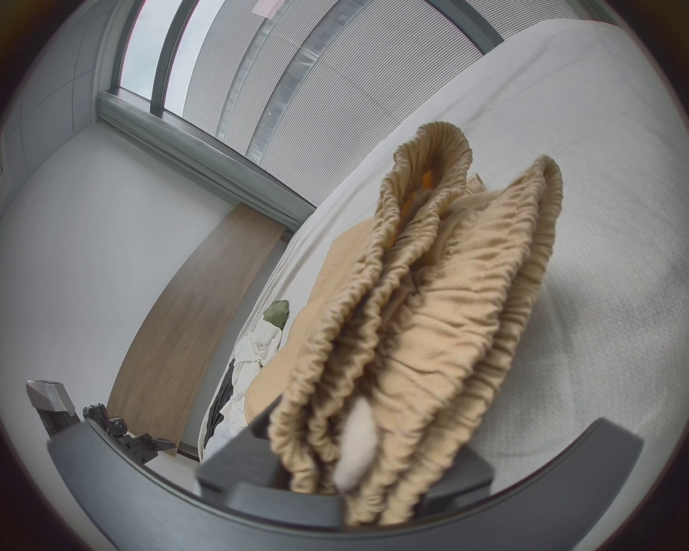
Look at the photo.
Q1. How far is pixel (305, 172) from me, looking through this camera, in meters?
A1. 1.075

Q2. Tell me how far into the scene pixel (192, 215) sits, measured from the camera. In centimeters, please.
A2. 100.0

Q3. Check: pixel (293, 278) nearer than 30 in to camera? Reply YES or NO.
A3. YES.

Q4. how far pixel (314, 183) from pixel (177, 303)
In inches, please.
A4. 41.6

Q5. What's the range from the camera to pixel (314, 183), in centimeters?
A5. 111.5

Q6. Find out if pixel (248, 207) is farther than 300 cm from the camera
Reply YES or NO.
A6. NO.

